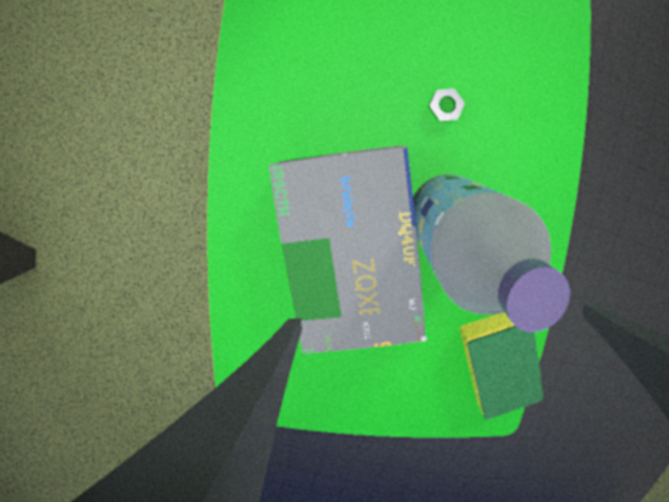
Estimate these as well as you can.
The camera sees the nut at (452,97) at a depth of 30.9 cm.
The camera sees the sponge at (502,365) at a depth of 34.8 cm.
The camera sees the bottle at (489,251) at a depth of 18.2 cm.
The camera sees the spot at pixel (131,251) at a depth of 113.0 cm.
